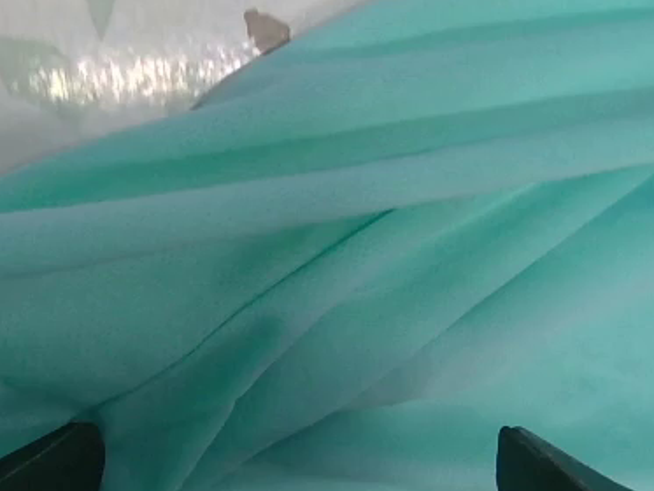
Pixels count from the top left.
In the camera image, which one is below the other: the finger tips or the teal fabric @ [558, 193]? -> the finger tips
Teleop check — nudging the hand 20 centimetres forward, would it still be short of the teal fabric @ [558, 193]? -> no
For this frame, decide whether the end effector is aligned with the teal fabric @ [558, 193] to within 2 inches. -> no
